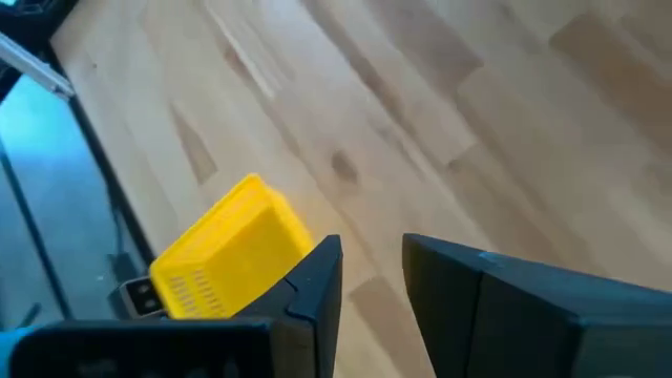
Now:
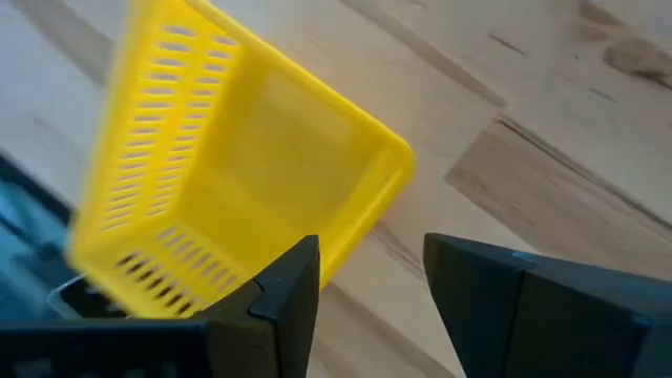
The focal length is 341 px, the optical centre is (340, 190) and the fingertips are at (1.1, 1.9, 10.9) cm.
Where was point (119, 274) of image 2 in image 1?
[168, 286]
